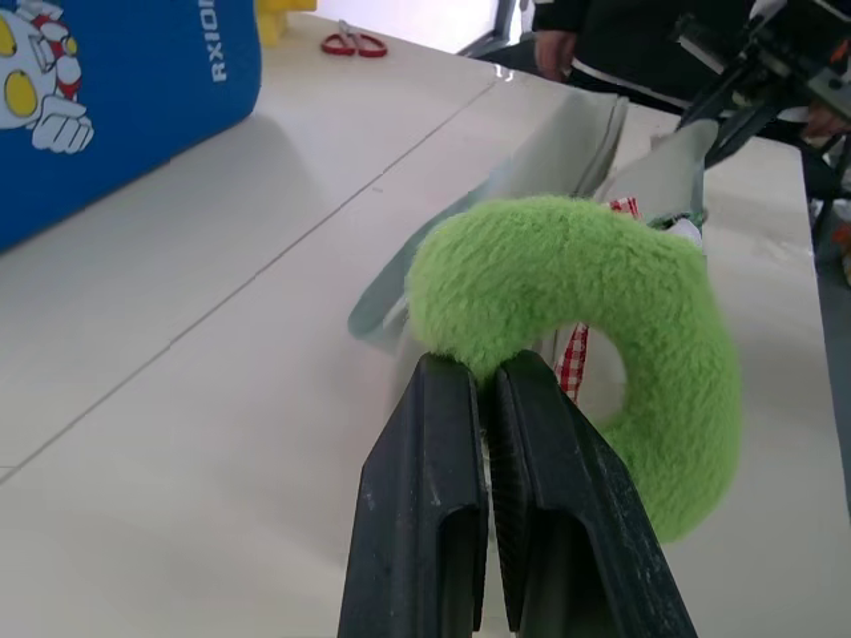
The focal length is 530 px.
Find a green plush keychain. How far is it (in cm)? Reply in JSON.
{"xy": [599, 320], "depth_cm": 8.7}
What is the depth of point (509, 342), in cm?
8.5
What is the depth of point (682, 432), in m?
0.085
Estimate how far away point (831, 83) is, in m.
0.279
